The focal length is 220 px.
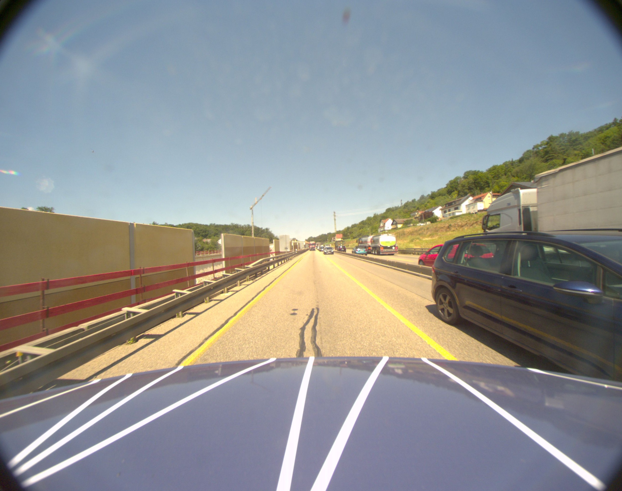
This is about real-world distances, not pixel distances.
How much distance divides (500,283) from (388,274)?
8.95 m

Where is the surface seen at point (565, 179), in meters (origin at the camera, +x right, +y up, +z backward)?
(8.77, 2.37, -7.56)

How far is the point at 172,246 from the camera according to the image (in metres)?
12.5

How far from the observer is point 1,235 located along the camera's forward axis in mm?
5686

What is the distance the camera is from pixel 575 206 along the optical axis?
730 cm

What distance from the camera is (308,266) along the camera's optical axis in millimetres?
18103

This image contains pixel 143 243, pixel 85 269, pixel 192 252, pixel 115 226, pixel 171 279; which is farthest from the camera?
pixel 192 252

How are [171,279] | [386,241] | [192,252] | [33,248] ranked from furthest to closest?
[386,241] → [192,252] → [171,279] → [33,248]

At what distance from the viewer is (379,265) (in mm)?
15790

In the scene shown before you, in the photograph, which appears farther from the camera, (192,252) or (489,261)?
(192,252)

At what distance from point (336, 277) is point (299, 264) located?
963cm

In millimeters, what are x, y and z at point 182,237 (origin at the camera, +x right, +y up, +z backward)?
(-8014, 632, -13491)

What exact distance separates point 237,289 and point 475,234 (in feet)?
160

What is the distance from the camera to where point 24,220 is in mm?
6164

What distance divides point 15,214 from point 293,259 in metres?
23.7

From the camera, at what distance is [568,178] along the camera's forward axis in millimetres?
7461

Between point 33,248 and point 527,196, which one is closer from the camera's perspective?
point 33,248

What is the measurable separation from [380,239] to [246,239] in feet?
56.3

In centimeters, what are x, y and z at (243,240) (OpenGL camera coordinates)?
(-783, 86, -2490)

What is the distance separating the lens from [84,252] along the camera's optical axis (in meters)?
7.72

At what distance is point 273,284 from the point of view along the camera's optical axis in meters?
9.85

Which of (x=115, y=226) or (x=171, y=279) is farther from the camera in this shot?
(x=171, y=279)

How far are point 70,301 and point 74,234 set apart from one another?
2.23 meters
